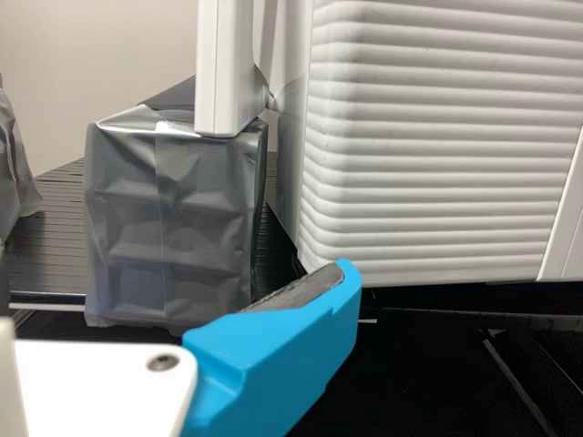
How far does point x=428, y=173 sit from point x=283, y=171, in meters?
Somewhere around 0.104 meters.

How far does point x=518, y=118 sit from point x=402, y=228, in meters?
Somewhere around 0.070 meters.

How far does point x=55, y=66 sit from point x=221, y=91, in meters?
Somewhere around 0.826 meters.

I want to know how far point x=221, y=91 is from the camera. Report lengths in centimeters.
Approximately 18.2 centimeters.

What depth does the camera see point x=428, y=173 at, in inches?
Somewhere near 7.3 inches.

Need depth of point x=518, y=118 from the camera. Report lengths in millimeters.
Depth: 180 millimeters.

